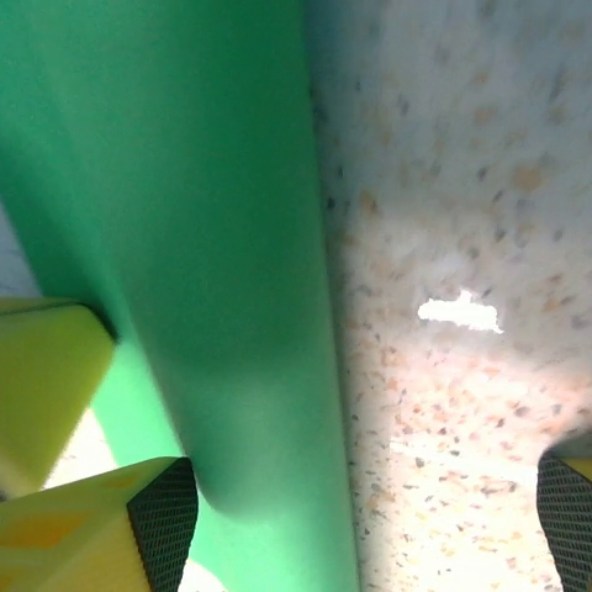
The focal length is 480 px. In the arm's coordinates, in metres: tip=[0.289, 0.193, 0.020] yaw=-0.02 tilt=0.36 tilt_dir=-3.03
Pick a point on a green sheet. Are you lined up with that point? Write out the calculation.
Green sheet: pixel (142, 128)
Going straight down, the gripper lands at: (388, 437)
Offset right in the image: about -0.034 m
Offset up in the image: about 0.063 m
Image right, in the arm's axes = (cos(yaw), sin(yaw)) = (cos(-0.02), sin(-0.02)) = (1.000, -0.020)
Image up, in the arm's axes = (-sin(yaw), cos(yaw)) = (0.020, 1.000)
Move = offset right * image right + offset up * image up = -0.034 * (1.000, -0.020) + 0.063 * (0.020, 1.000) = (-0.033, 0.064) m
New position = tip + move = (0.289, 0.193) + (-0.033, 0.064) = (0.256, 0.257) m
Length of the move = sqrt((-0.033)^2 + 0.064^2) = 0.072 m
Lined up (within 0.02 m)? 0.072 >= 0.02, so no
